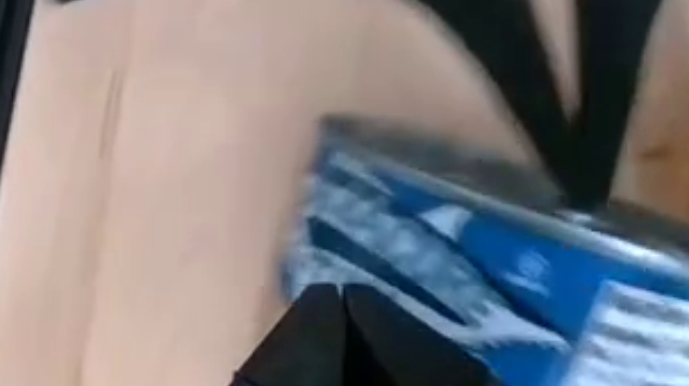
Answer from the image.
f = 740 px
- more remote of the surface at (253, 230) and the surface at (360, 353): The surface at (253, 230).
- camera range to the surface at (14, 269): 250 mm.
- closest between the surface at (48, 7) and the surface at (55, 355): The surface at (55, 355).
- depth at the surface at (219, 207): 229 mm.
- the surface at (346, 66) camera range: 230 mm.
- measured distance the surface at (55, 355) to the surface at (346, 66): 131 mm.
